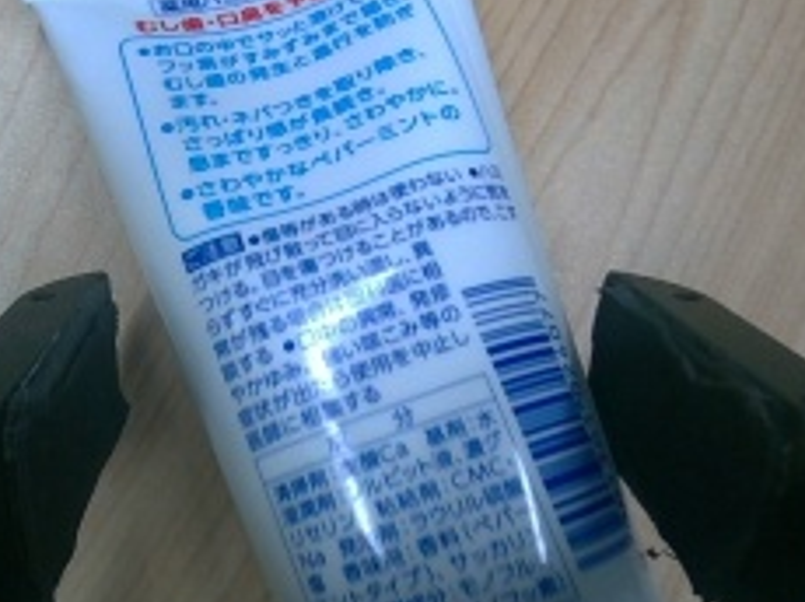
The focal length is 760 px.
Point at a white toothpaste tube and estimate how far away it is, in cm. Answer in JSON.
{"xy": [267, 40], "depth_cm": 10.1}
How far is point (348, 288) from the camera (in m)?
0.085
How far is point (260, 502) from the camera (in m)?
0.084
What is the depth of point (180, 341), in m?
0.090
